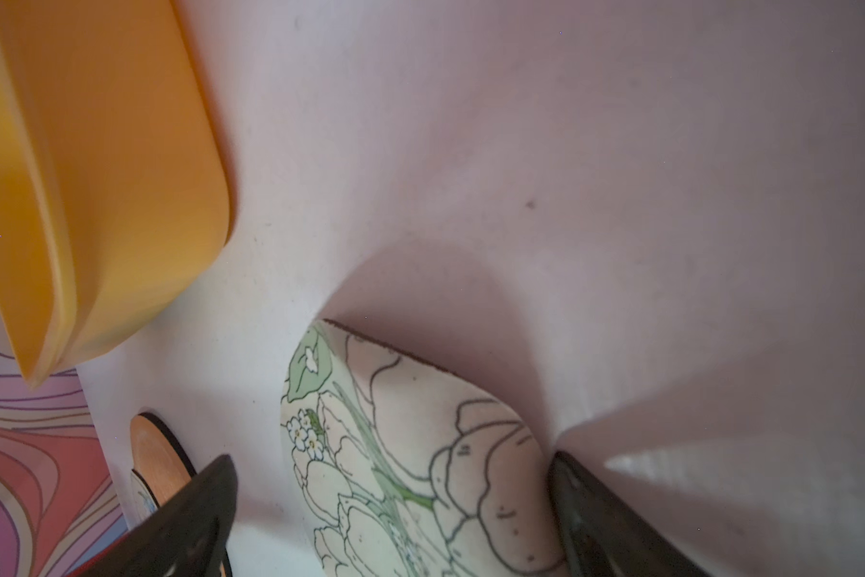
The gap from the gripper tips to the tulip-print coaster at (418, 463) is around 0.8 centimeters.
